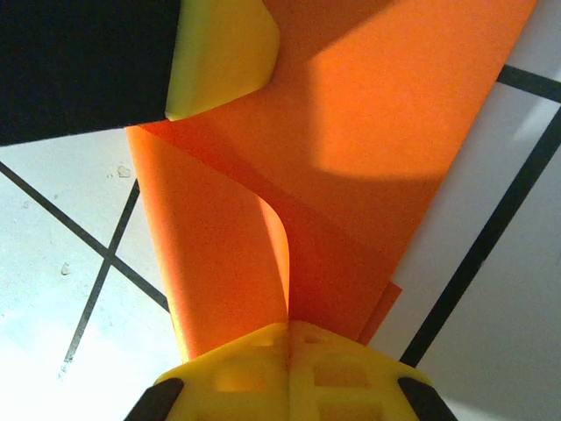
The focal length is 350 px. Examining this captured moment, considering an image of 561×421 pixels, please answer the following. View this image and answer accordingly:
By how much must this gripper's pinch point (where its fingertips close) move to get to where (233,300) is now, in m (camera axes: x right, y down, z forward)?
(-0.016, -0.009, 0.008)

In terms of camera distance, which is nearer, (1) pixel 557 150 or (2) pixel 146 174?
(1) pixel 557 150

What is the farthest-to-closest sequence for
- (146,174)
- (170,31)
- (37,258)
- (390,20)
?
(37,258) → (146,174) → (390,20) → (170,31)

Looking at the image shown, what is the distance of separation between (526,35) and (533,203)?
37 mm

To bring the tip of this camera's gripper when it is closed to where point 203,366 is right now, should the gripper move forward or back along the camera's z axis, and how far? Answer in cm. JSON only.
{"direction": "back", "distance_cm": 2.4}

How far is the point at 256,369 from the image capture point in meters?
0.07

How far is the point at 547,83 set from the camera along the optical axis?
0.243 ft

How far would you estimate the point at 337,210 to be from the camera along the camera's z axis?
90 mm

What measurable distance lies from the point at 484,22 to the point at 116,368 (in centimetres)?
15.3

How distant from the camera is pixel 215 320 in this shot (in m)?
0.10

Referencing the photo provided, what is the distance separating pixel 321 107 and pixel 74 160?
0.326 ft

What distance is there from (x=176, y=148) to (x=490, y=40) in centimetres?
8.7

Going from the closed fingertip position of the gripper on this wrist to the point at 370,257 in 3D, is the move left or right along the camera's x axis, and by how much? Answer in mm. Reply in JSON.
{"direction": "right", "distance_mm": 21}

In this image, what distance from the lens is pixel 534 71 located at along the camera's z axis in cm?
7.5

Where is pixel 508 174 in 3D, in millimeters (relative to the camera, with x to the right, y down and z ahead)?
(51, -9, 77)

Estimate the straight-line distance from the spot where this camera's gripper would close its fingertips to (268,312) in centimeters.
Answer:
0.9

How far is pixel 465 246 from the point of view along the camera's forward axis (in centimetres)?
8.0

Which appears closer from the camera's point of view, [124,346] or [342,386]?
[342,386]

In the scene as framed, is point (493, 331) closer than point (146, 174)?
Yes

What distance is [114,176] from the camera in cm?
12.4

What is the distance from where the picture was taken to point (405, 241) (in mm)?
85

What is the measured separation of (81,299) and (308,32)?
4.85 inches

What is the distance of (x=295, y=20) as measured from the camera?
0.308 ft

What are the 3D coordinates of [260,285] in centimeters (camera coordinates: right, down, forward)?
(-0.5, 2.0, 9.7)

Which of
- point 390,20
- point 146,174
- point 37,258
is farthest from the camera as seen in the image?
point 37,258

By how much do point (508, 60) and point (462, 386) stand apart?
0.247 feet

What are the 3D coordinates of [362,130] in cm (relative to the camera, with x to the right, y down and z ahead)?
(2.1, -2.1, 8.7)
